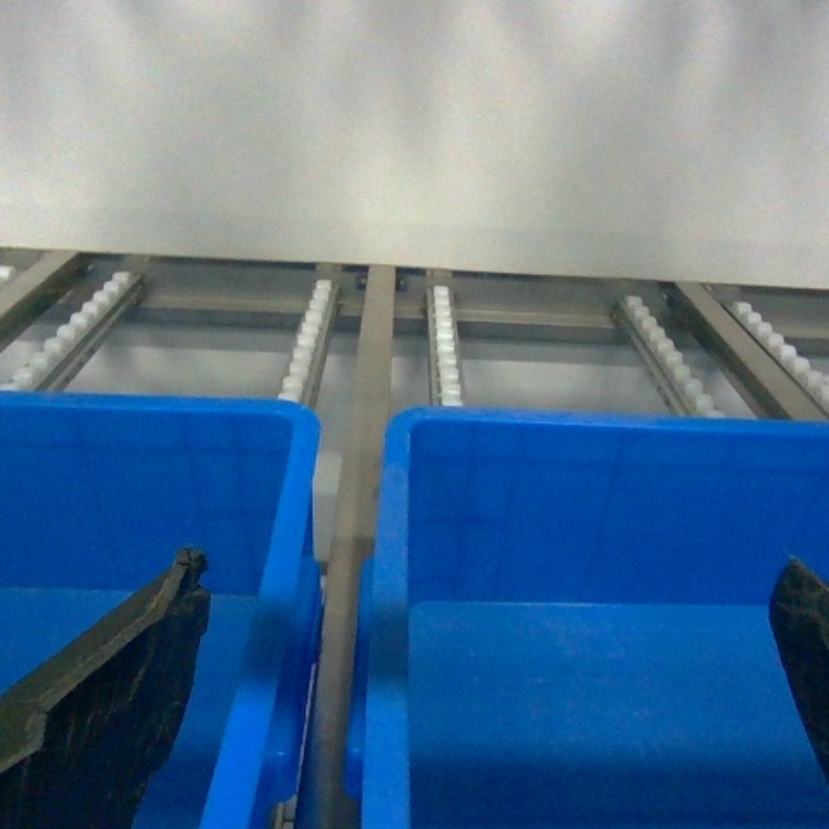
distance camera to the blue box at (97, 517) (mm) = 443
the blue box at (97, 517) sideways correction (mm) = 222 to the left
